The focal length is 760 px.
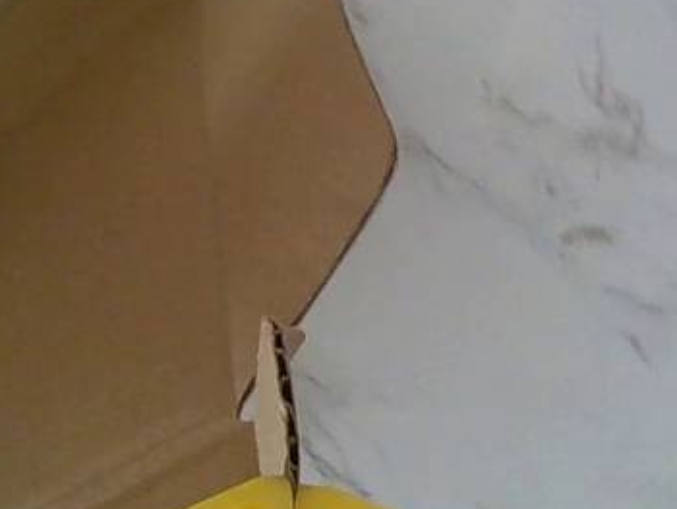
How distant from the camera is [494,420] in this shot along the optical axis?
0.234m

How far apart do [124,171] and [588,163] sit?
0.457 ft

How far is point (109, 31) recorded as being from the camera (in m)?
0.252

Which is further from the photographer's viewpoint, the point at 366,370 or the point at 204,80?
the point at 366,370

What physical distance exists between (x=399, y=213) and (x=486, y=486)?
0.087 meters

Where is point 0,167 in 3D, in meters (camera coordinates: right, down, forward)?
(-0.121, -0.031, 0.264)

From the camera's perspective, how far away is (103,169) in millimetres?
240

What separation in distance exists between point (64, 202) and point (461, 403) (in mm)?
142

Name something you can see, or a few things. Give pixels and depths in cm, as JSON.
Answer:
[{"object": "paper box", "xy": [2, 341], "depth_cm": 24.5}]

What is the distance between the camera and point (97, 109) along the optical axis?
24.7cm

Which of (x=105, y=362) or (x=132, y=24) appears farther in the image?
(x=132, y=24)

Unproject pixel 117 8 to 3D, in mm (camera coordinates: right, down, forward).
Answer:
(-75, -84, 252)

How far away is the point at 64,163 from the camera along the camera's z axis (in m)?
0.249

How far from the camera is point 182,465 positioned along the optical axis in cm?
20.4

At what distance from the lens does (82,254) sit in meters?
0.236

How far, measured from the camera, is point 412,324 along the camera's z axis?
240 mm

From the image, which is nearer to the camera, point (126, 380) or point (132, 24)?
point (126, 380)

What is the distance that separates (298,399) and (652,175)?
0.128 metres
